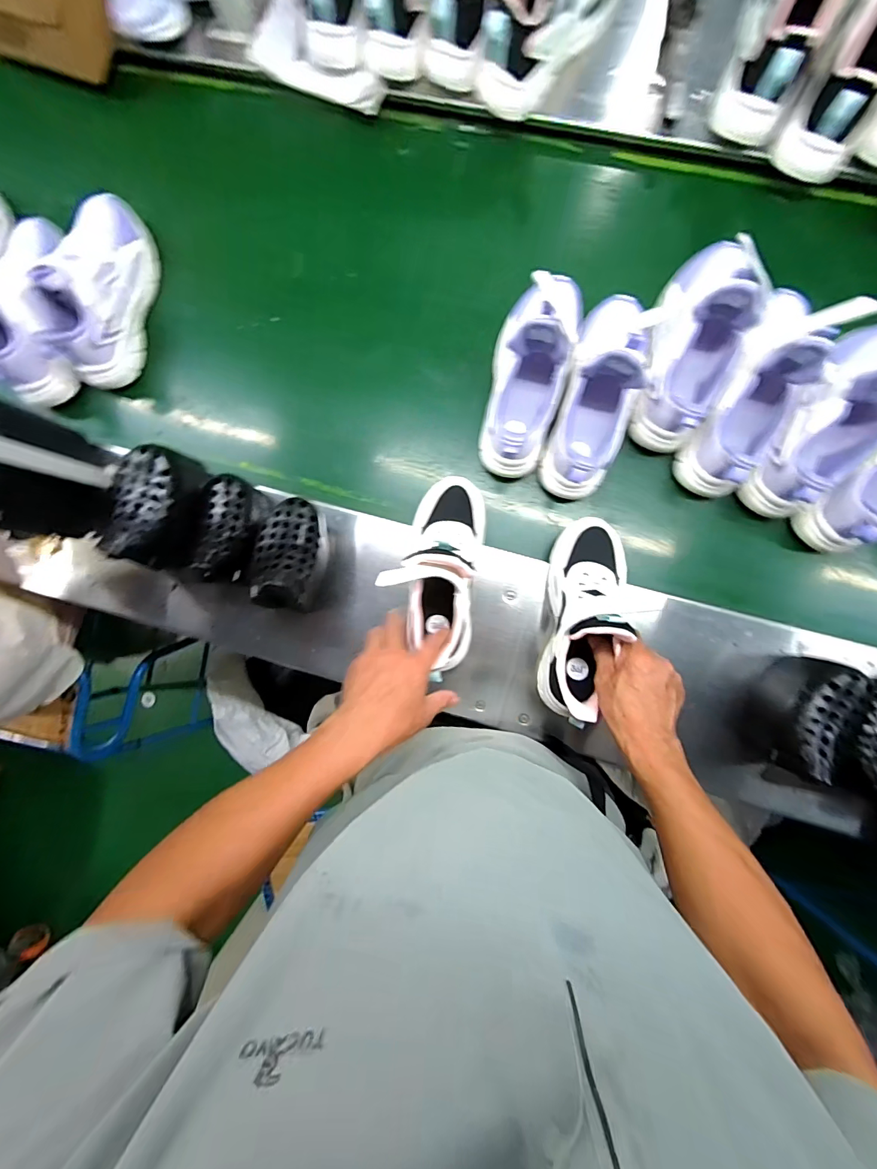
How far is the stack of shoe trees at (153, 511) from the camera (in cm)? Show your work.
Opposite edges: (170, 449), (132, 561)
Actual size parallel to the image plane ≈ 14.3 cm
Size in pixels = sqrt((170 - 132)^2 + (561 - 449)^2) = 118 px
Focal length ≈ 430 px
Depth = focal length * actual size / size in pixels = 430 * 14.3 / 118 = 52.1 cm
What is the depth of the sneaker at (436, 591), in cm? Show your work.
Opposite edges: (460, 477), (433, 682)
Actual size parallel to the image plane ≈ 24.6 cm
Size in pixels = sqrt((460 - 433)^2 + (682 - 477)^2) = 207 px
Depth = focal length * actual size / size in pixels = 430 * 24.6 / 207 = 51.1 cm
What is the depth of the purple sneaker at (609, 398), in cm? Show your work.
Opposite edges: (632, 297), (568, 500)
Actual size parallel to the image plane ≈ 25.3 cm
Size in pixels = sqrt((632 - 568)^2 + (500 - 297)^2) = 213 px
Depth = focal length * actual size / size in pixels = 430 * 25.3 / 213 = 51.1 cm
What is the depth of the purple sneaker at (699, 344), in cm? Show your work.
Opposite edges: (746, 235), (637, 446)
Actual size parallel to the image plane ≈ 27.3 cm
Size in pixels = sqrt((746 - 637)^2 + (446 - 235)^2) = 237 px
Depth = focal length * actual size / size in pixels = 430 * 27.3 / 237 = 49.5 cm
